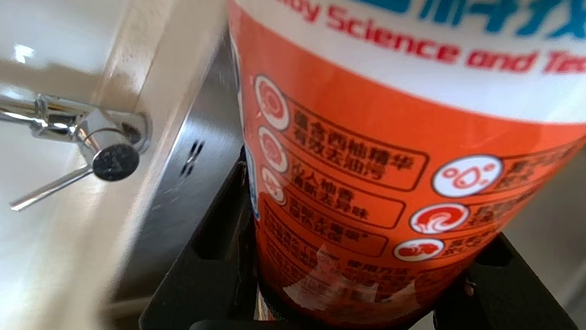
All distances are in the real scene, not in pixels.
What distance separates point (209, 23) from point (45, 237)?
1.171ft

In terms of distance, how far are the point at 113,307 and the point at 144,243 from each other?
0.11m

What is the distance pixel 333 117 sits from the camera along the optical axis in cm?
4.3

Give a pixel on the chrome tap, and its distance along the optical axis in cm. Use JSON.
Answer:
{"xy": [100, 149], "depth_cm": 35.3}

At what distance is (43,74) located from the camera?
0.39m

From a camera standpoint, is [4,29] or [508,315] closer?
[508,315]

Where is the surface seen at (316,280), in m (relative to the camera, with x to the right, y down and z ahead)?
(0.004, 0.021, 0.066)

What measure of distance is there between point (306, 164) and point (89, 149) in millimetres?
367

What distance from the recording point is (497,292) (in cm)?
6.5

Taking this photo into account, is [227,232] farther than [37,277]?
No

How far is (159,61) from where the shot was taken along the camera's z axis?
0.45 metres

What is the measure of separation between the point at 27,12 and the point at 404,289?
438mm

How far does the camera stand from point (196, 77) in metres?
0.40

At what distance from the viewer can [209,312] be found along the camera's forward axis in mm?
63

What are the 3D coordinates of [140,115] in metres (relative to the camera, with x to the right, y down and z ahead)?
(-0.185, -0.060, 0.444)

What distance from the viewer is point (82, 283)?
19.32 inches

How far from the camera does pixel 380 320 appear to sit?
0.236 ft

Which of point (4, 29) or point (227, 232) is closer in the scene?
point (227, 232)
